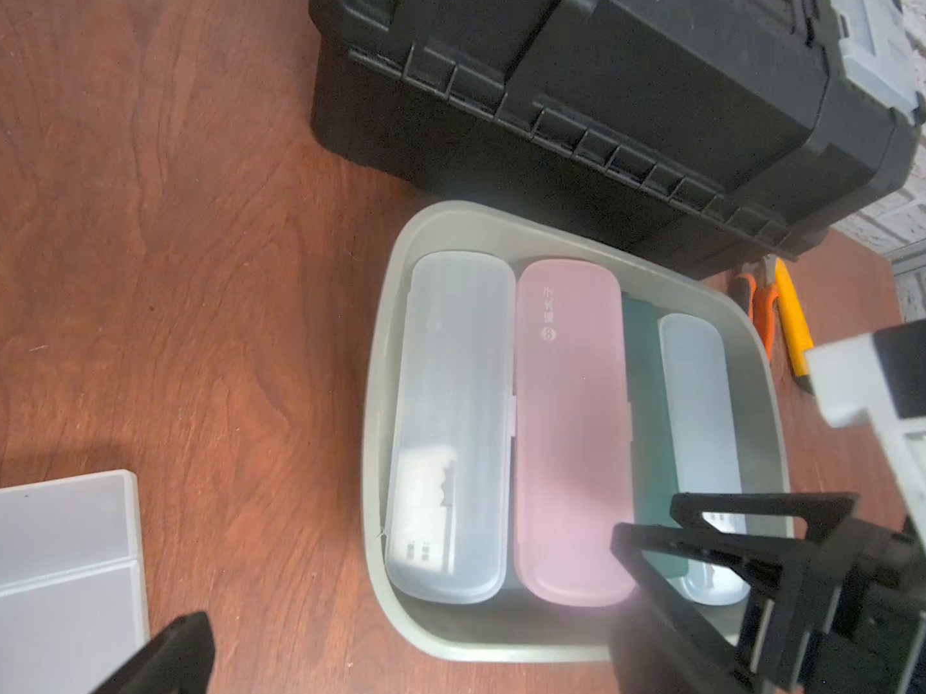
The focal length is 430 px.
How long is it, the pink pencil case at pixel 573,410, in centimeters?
22.3 cm

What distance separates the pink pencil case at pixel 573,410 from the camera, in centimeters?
29.9 cm

